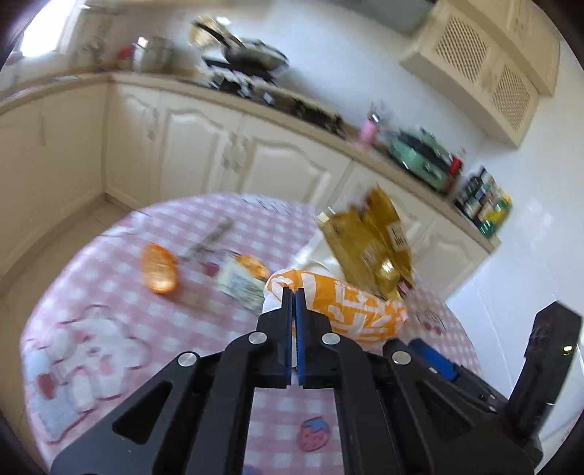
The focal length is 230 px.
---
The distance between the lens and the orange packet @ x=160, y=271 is 162 mm.
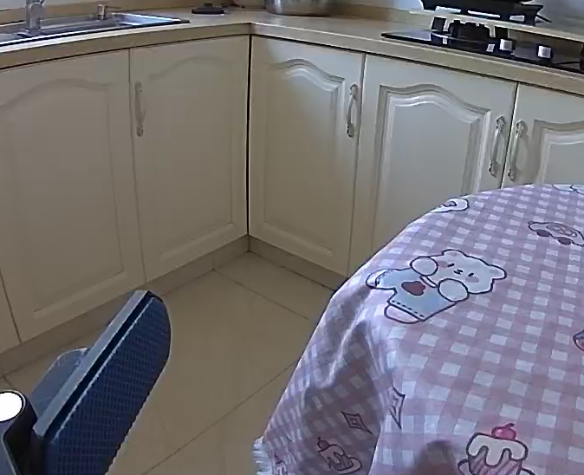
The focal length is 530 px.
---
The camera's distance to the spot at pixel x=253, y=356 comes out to 1390 mm.
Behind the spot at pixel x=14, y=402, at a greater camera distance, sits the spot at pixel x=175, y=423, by 1087 mm.
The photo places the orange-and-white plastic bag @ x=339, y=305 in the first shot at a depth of 141 mm.
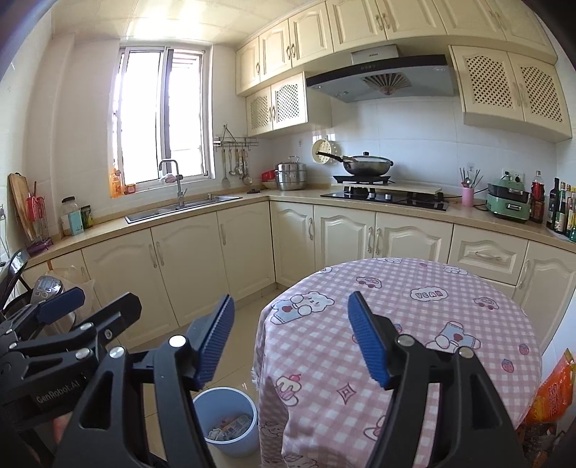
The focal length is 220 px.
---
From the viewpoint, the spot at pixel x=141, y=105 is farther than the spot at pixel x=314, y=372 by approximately 998 mm.
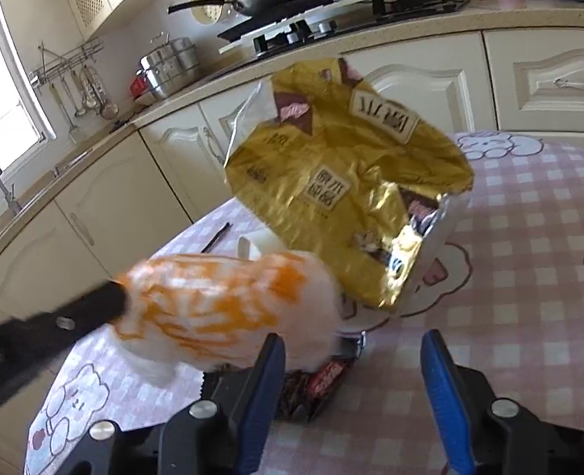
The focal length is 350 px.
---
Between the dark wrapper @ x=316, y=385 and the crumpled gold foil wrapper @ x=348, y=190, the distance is 95 mm.
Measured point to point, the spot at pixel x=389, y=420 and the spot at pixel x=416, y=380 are 22 mm apart.
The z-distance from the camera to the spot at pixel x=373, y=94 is 168 mm.
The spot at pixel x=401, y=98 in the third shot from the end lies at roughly 1255 mm from the camera.
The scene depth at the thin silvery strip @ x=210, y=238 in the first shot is 234 mm.
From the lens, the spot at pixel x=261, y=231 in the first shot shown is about 280 mm away.
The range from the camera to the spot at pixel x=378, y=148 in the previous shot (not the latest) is 1453 mm.
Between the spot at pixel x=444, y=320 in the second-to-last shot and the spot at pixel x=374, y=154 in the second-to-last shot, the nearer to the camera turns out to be the spot at pixel x=444, y=320 in the second-to-last shot.
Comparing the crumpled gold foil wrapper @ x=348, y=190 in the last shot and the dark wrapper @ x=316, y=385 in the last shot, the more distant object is the crumpled gold foil wrapper.
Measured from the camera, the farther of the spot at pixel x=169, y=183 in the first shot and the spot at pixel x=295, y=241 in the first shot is the spot at pixel x=169, y=183 in the first shot.
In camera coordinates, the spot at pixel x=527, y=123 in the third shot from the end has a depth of 1068 mm.
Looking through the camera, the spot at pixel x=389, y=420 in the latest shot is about 134 mm away.
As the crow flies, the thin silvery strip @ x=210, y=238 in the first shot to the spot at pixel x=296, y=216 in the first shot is 145 mm.
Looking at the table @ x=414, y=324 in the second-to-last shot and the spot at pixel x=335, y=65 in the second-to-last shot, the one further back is the spot at pixel x=335, y=65 in the second-to-last shot.
